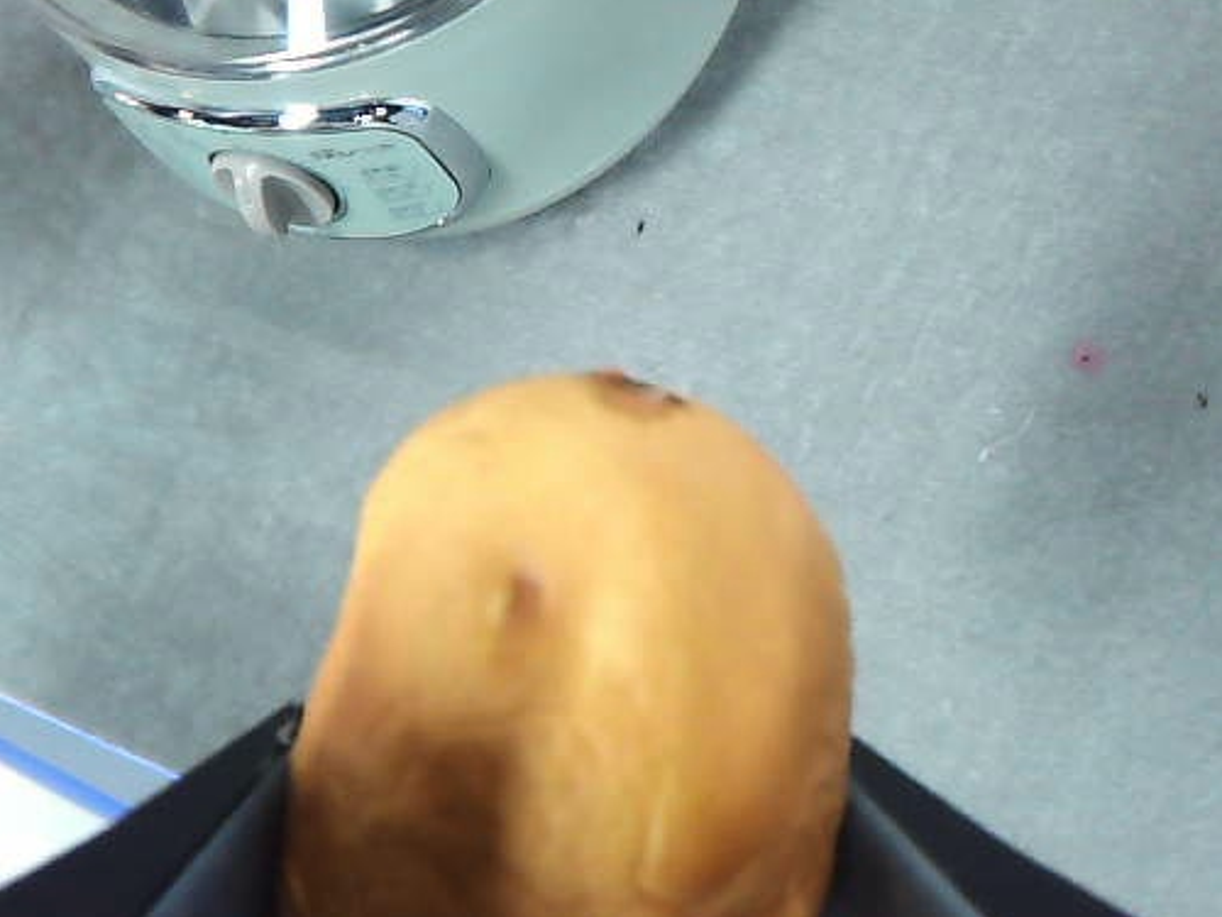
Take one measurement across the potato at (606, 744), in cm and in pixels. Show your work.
Real size ≈ 5.1 cm
Opposite edges: (299, 734), (849, 752)
Size in the image = sqrt((849 - 299)^2 + (752 - 734)^2) = 550 px
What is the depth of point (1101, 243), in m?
0.373
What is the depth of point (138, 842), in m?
0.092
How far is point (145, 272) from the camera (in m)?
0.461
